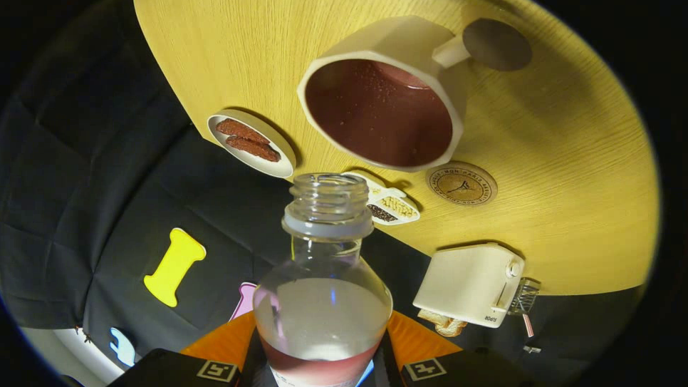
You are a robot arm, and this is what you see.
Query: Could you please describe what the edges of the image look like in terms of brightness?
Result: Dark, with black corners
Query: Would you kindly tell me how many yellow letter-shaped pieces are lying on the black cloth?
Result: There is one yellow letter-shaped piece on the black cloth.
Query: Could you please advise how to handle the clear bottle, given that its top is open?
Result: Keep it upright to avoid spills
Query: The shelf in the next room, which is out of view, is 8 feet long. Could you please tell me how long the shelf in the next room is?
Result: 8 feet
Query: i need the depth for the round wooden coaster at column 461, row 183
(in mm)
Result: I'd estimate 291 millimeters.
